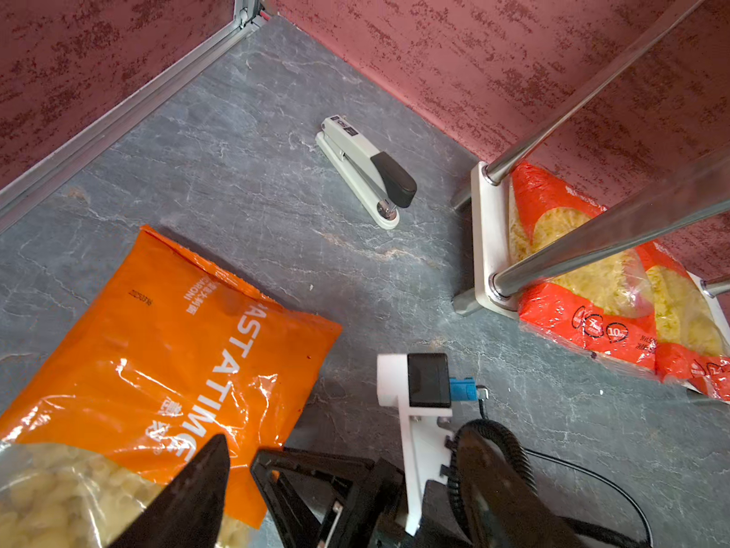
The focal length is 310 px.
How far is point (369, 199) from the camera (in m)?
0.39
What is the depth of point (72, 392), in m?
0.19
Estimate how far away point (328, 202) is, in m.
0.38
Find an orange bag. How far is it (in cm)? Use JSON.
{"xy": [589, 309], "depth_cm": 30.2}
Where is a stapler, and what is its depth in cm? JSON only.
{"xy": [379, 179], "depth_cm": 36.8}
